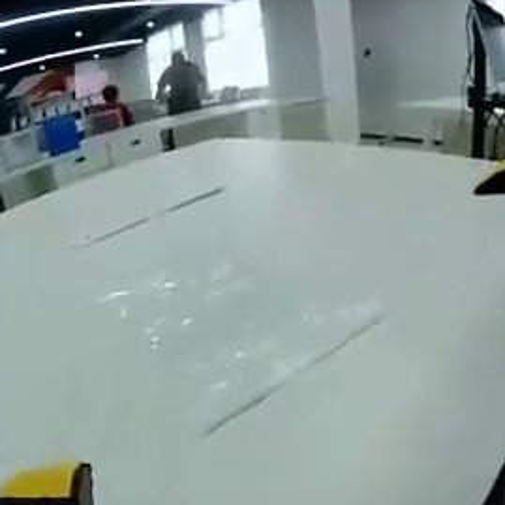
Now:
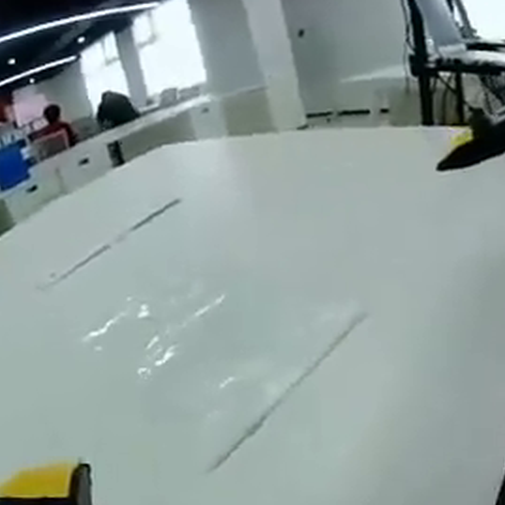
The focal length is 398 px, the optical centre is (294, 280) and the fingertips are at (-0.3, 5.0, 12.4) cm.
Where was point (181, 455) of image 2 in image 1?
[180, 419]
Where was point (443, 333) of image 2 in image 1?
[458, 342]
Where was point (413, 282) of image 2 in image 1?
[436, 294]
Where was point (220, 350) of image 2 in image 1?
[237, 328]
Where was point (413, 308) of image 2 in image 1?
[432, 317]
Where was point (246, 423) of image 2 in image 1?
[250, 396]
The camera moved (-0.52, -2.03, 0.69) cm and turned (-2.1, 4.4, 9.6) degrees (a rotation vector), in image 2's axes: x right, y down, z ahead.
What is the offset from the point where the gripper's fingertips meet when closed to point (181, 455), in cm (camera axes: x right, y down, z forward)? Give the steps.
Match in image 1: (180, 419)
Lens distortion: too large to triangulate
Depth ≈ 23.3 cm
Right of the camera ≈ -7.4 cm
Down from the camera ≈ 11.3 cm
From the fingertips = (right, down, depth) - fingertips = (-7.4, 11.3, 23.3) - (-0.3, 5.0, 12.4) = (-7.1, 6.3, 10.9) cm
Is that point where the fingertips would close? no
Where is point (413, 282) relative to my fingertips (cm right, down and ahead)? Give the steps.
Match in image 1: (436, 294)
Lens distortion: small
With the camera's turn undone = (436, 294) rotated by (2.1, -4.4, -9.6) degrees = (402, 259)
Parallax in y = 259 - 282 = -23 px
Pixels from centre = 259 - 280 = -21 px
Depth = (focal length · move down - pixels from centre · move ahead) / parallax = (398 · (-2.03) - (-21) · 0.69) / (-23) = (-807.94 - (-14.49)) / (-23) = -793.45 / (-23) = 34.5 cm
Right of the camera ≈ 10.7 cm
Down from the camera ≈ 0.2 cm
From the fingertips = (right, down, depth) - fingertips = (10.7, 0.2, 34.5) - (-0.3, 5.0, 12.4) = (11.0, -4.8, 22.1) cm
Is that point where the fingertips would close? no
